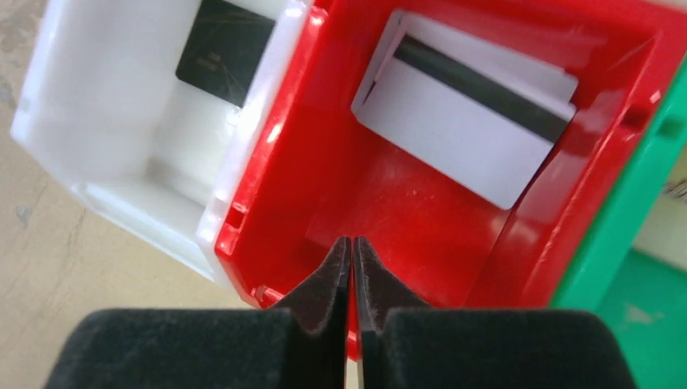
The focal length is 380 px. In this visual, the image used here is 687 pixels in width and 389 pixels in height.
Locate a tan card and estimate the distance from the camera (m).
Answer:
(684, 213), 0.165 m

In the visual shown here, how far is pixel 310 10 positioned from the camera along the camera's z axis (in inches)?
5.61

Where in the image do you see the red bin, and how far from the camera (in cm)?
(388, 217), 21.2 cm

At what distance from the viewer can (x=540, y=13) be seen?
130mm

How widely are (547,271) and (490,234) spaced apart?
79 mm

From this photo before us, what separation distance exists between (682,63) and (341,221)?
0.16 metres

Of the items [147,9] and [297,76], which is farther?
[147,9]

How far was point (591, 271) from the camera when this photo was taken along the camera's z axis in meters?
0.12

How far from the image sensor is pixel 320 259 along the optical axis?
0.22m

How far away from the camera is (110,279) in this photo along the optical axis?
0.27 m

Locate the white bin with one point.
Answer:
(93,96)

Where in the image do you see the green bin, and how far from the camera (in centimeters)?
[667, 338], 17.5 centimeters

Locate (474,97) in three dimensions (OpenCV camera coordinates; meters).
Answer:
(0.061, -0.045, 0.175)

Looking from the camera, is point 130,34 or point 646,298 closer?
point 646,298

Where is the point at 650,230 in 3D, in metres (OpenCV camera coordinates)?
(0.144, 0.017, 0.171)

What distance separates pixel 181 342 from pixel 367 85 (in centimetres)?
17.2

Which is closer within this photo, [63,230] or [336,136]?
[336,136]

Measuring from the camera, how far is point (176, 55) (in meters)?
0.24

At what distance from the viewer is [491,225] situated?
0.646 feet

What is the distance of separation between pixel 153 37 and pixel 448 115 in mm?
174

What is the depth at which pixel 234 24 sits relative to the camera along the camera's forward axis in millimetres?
232
